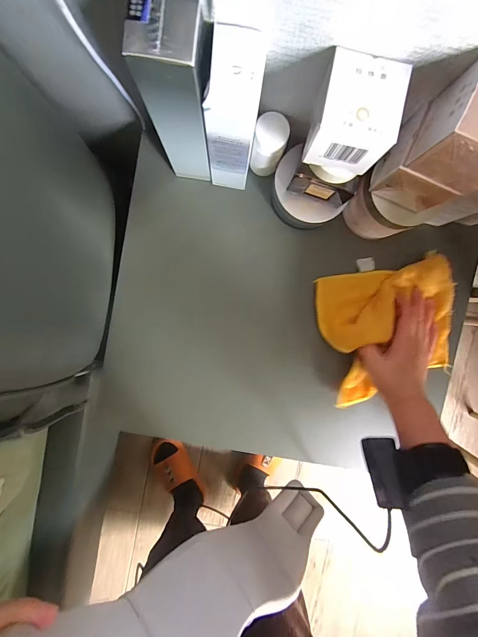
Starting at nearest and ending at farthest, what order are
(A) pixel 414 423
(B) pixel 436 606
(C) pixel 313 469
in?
(B) pixel 436 606 < (A) pixel 414 423 < (C) pixel 313 469

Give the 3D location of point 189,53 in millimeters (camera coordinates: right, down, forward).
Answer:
(-32, -171, 194)

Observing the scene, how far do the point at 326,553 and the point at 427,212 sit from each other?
3.435 feet

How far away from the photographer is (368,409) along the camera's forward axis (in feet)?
1.37

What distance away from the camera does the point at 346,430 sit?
0.42 m

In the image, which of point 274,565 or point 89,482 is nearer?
point 274,565

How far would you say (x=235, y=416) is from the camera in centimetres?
45.1

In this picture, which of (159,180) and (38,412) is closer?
(38,412)

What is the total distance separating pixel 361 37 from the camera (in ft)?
0.72

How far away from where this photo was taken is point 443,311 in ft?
1.33

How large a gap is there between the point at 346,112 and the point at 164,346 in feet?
1.11

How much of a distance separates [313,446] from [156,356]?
0.844 ft

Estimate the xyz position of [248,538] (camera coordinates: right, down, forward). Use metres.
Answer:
(0.012, 0.293, 0.400)

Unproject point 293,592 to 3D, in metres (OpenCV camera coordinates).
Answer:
(0.066, 0.330, 0.362)

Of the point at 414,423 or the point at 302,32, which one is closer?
the point at 302,32

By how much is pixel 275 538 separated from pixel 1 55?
63.3cm

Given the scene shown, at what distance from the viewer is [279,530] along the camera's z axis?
44.9cm

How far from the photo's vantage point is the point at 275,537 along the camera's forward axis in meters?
0.43

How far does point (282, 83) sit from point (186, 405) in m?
0.41

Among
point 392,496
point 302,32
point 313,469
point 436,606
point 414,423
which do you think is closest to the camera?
point 302,32

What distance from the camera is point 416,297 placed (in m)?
0.39

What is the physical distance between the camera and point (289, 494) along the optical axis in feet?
1.66

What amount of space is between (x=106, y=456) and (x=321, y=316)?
57.1cm
